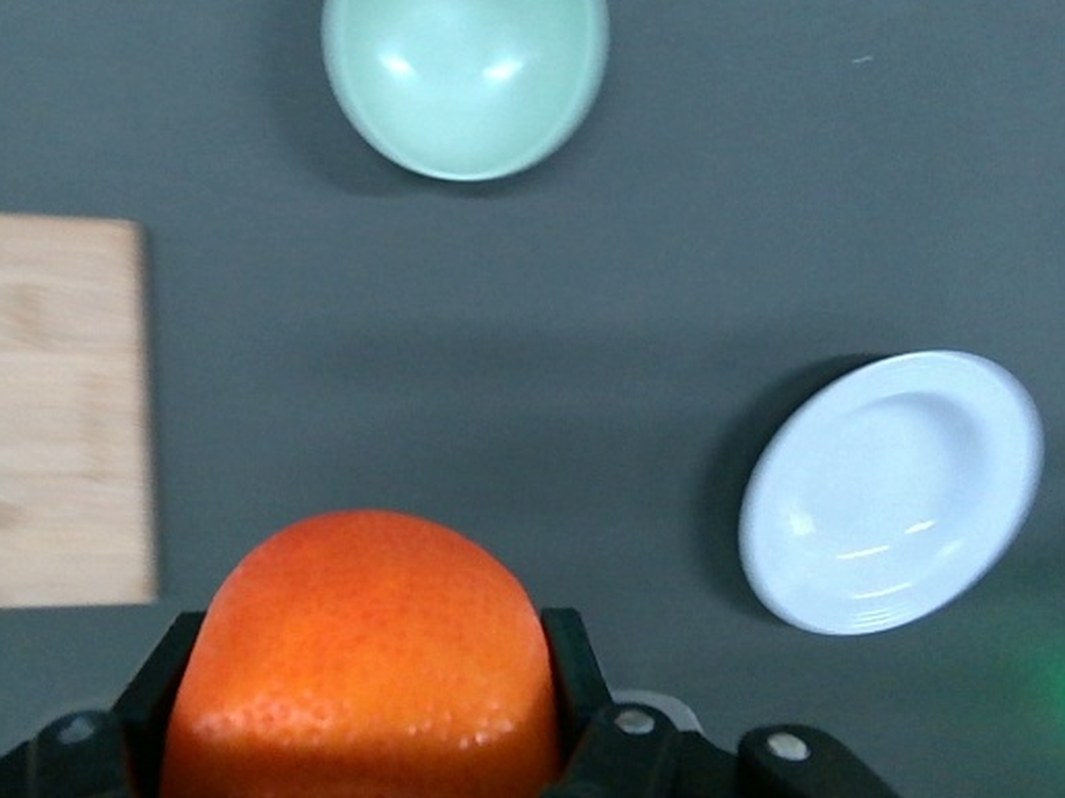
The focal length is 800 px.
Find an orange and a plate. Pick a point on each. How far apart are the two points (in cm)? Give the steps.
Orange: pixel (367, 720), depth ~ 11.4 cm
Plate: pixel (894, 482), depth ~ 57.7 cm
Difference across the image ~ 34.7 cm
Depth difference = 57.7 - 11.4 = 46.3 cm
Total distance = sqrt(difference across the image**2 + depth difference**2) = sqrt(34.7**2 + 46.3**2) = 57.9 cm
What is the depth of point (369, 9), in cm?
40.8
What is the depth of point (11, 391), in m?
0.45
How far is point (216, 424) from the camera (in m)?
0.48
